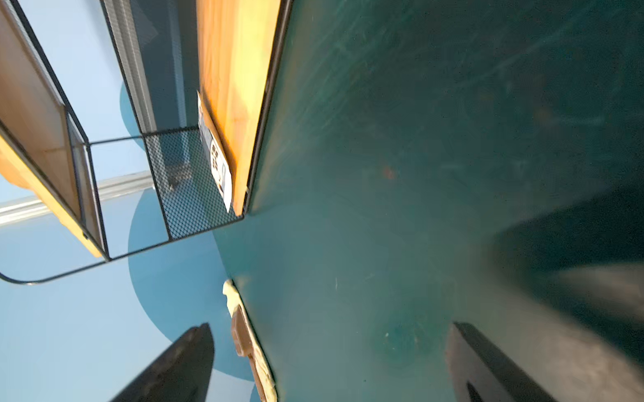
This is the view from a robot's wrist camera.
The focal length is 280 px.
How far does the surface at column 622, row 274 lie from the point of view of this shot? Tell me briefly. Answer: The surface at column 622, row 274 has a depth from the camera of 76 mm.
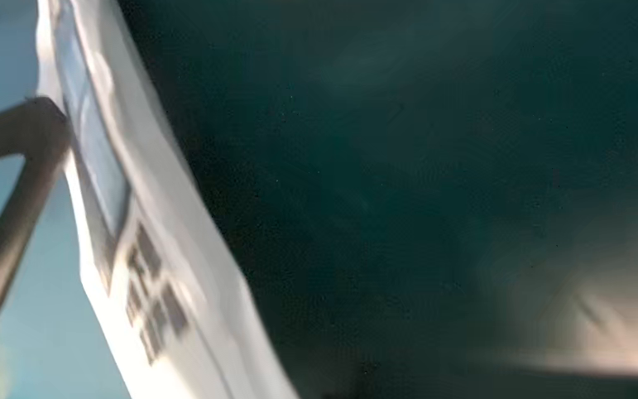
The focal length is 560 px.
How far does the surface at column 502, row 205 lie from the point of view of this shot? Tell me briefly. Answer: The surface at column 502, row 205 has a depth from the camera of 72 mm.
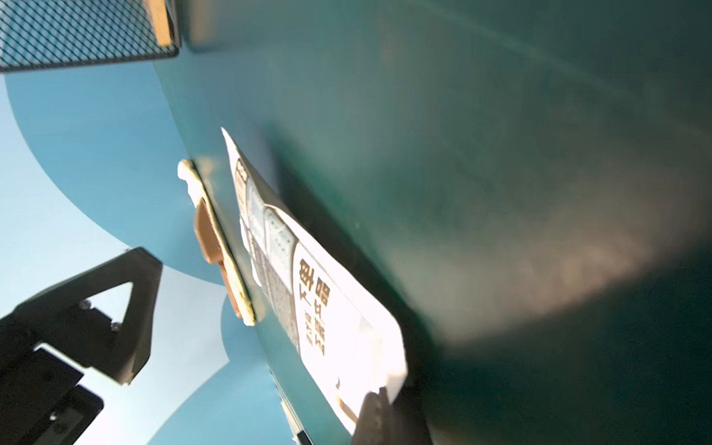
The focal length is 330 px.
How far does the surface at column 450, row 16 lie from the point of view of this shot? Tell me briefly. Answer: The surface at column 450, row 16 has a depth from the camera of 45 mm.
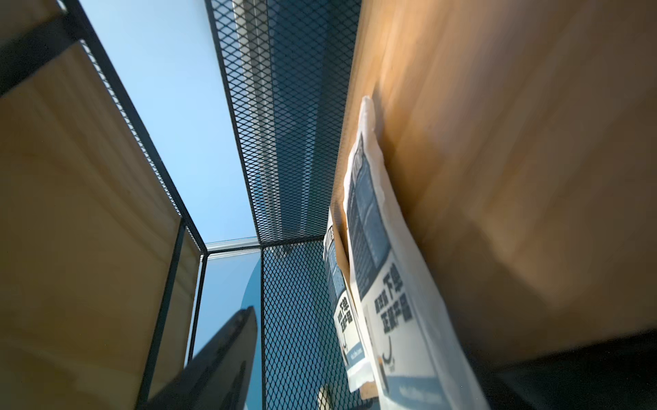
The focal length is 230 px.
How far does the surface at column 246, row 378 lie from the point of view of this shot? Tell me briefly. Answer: The surface at column 246, row 378 has a depth from the camera of 92 mm.
